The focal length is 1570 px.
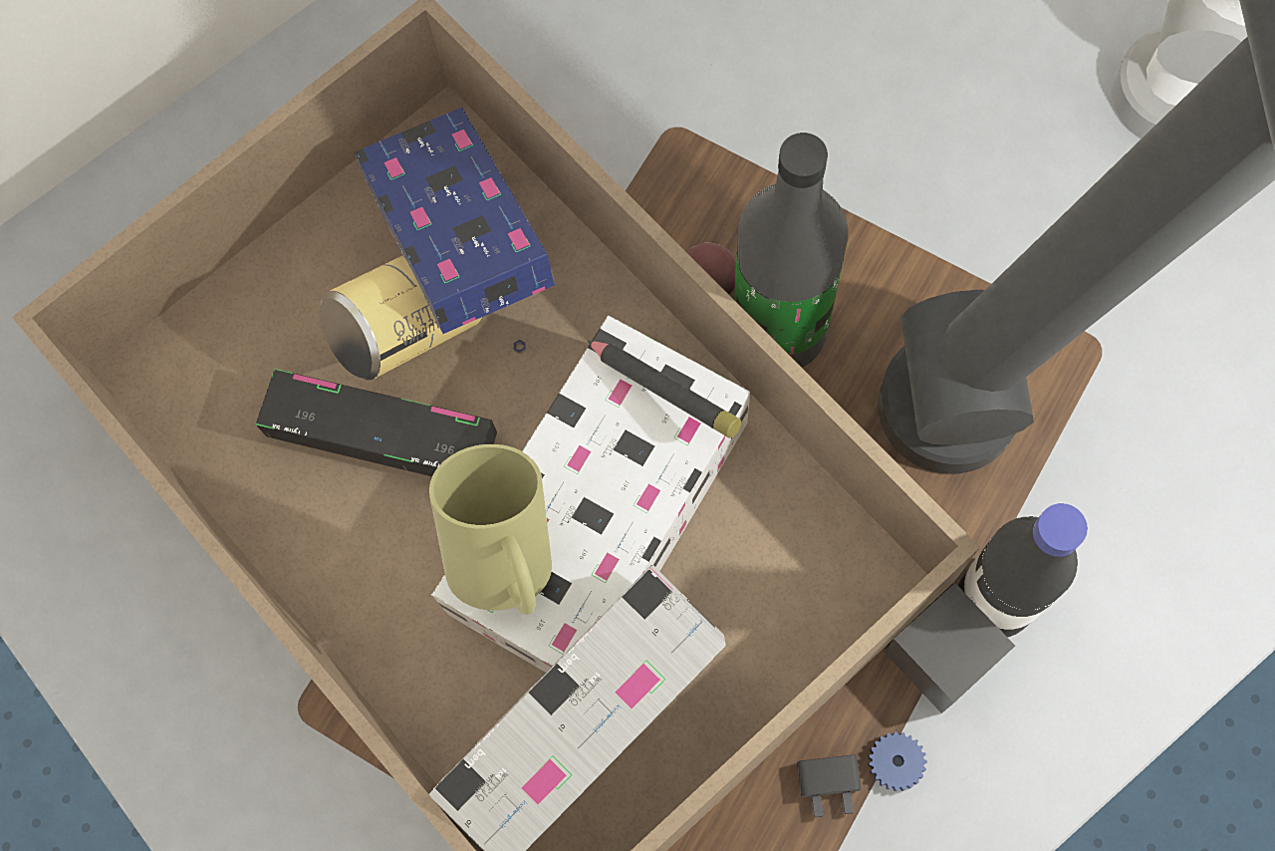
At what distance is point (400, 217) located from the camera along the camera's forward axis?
1190 millimetres

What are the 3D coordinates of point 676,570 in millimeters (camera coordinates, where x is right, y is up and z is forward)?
(30, -111, 1205)

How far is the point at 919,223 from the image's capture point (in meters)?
1.288

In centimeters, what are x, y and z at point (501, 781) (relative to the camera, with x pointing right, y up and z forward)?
(-9.0, -23.5, 103.8)

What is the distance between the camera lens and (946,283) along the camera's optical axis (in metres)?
1.270

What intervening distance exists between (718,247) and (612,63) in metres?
0.215

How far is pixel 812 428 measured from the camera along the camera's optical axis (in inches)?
46.20

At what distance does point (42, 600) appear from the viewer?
48.08 inches

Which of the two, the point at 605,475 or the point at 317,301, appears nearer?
the point at 605,475

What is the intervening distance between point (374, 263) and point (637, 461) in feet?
0.996

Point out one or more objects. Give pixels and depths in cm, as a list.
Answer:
- block (948, 648): 112.2 cm
- can (381, 321): 116.7 cm

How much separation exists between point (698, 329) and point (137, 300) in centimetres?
44.4

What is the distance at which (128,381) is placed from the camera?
4.162 ft

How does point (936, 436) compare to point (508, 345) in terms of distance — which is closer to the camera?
point (936, 436)

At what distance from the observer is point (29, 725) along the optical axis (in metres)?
2.127

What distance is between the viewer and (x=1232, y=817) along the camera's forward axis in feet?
6.665

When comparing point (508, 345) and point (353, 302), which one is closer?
point (353, 302)

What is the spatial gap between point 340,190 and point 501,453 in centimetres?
35.4
